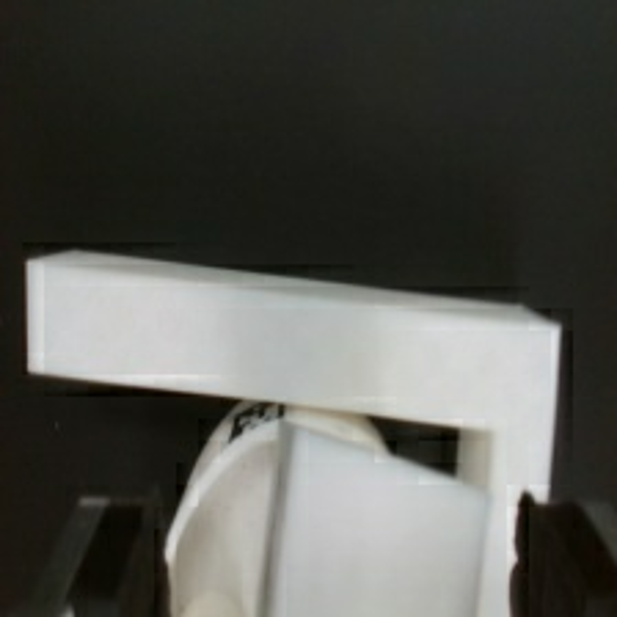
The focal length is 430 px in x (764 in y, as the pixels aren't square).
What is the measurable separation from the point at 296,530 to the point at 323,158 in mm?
104

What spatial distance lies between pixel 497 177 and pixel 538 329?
4.0 centimetres

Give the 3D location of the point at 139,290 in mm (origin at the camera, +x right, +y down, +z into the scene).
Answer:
(-53, -2, 133)

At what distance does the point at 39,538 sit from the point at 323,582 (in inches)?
5.84

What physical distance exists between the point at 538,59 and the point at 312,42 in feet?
0.273

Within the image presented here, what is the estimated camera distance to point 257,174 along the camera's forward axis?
16.2 centimetres

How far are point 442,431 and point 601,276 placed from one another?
0.228 feet

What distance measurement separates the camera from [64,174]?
0.160m

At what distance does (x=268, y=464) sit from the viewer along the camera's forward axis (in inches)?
6.32

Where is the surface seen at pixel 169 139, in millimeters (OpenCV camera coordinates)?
(-53, -34, 160)

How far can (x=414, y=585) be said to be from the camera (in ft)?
0.244

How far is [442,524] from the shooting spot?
0.074m

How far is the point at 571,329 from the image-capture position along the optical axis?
169mm

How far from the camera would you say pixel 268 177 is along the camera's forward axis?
0.162 meters

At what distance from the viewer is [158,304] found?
134 millimetres

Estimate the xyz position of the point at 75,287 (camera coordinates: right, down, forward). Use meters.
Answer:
(-0.072, -0.003, 0.133)

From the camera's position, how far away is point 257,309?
0.443ft

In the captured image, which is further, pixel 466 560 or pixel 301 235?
pixel 301 235

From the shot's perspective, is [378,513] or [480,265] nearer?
[378,513]

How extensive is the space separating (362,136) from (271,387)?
0.064 metres
